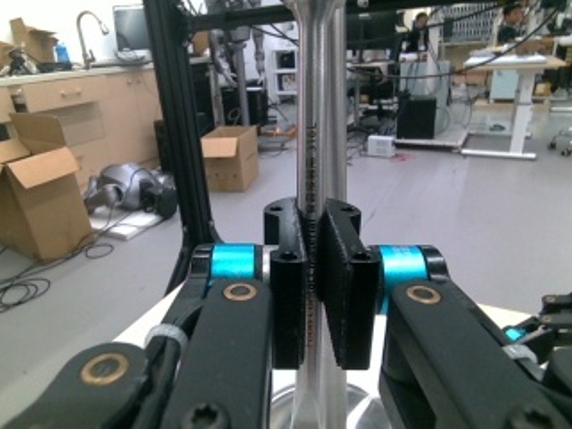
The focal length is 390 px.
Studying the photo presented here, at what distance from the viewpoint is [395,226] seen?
2.027 meters

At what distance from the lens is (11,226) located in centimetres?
184.9

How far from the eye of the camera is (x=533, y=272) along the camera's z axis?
5.217ft

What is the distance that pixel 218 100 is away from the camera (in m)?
3.468

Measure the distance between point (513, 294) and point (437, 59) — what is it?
107.99 inches

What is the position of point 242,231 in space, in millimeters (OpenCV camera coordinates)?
(-232, 89, 2033)

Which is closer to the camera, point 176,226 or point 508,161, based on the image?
point 176,226

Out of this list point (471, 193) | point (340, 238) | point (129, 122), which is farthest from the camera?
point (129, 122)

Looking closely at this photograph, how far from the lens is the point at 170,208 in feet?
7.329

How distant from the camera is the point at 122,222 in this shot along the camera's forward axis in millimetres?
2158

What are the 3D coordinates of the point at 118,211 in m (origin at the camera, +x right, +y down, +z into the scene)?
(-0.993, -0.016, 2.261)

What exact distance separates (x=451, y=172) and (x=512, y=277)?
4.296 ft

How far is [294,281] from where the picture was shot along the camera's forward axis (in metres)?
0.082

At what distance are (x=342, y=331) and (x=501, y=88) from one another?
419.3 centimetres

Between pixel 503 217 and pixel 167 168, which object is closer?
pixel 503 217

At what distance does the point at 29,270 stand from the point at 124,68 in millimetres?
1641

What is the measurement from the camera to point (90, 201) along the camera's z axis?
220.3 centimetres
